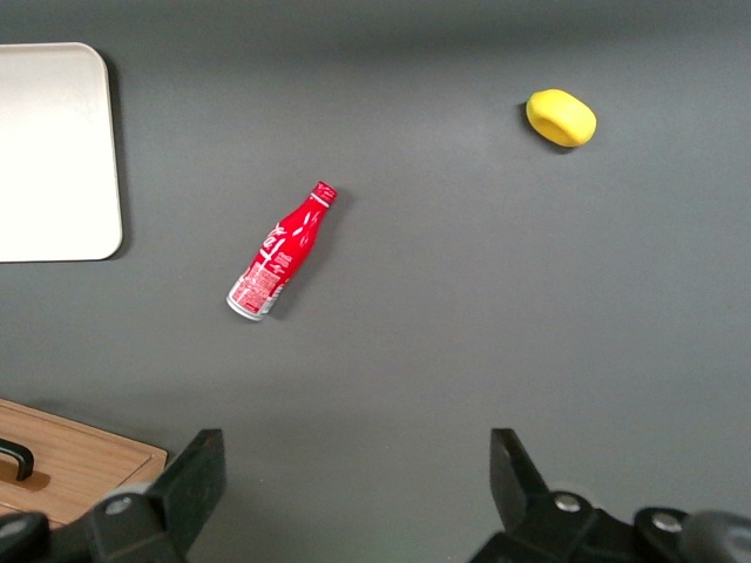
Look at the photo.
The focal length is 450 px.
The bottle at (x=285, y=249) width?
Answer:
5.1 cm.
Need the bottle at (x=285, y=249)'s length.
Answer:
18.7 cm.
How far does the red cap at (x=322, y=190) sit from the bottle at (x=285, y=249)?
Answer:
8.3 cm.
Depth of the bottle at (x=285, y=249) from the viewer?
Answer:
53.1 cm.
